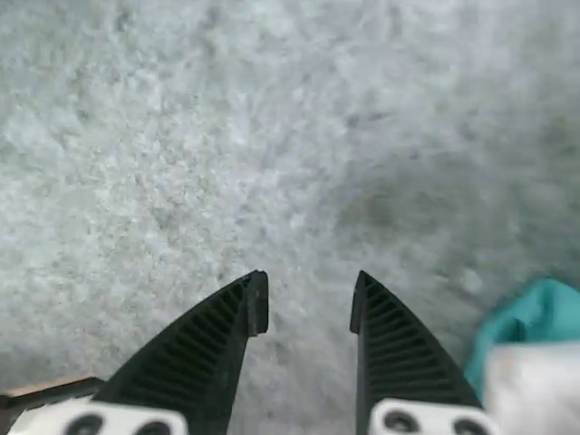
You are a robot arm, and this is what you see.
At what distance from the camera does point [279, 191] appear?
1) 14.8 centimetres 2) 29.8 centimetres 3) 60.1 centimetres
Answer:
1) 14.8 centimetres
What's the camera's distance to point [30, 235]?
1) 16.0 centimetres 2) 61.3 centimetres 3) 31.3 centimetres
Answer:
1) 16.0 centimetres
How far off is point [560, 306] from whoever took this picture?
1) 14.7 centimetres 2) 23.5 centimetres
Answer:
1) 14.7 centimetres
distance camera point [305, 221]
1) 7.4 centimetres 2) 15.3 centimetres 3) 3.6 centimetres
Answer:
2) 15.3 centimetres
Distance of point [436, 17] from the lens?
1) 12.2 centimetres 2) 6.2 centimetres
Answer:
1) 12.2 centimetres
Taking depth into account, what's the distance between point [305, 221] and point [436, 17]?
1) 3.7 centimetres 2) 7.8 centimetres
Answer:
2) 7.8 centimetres
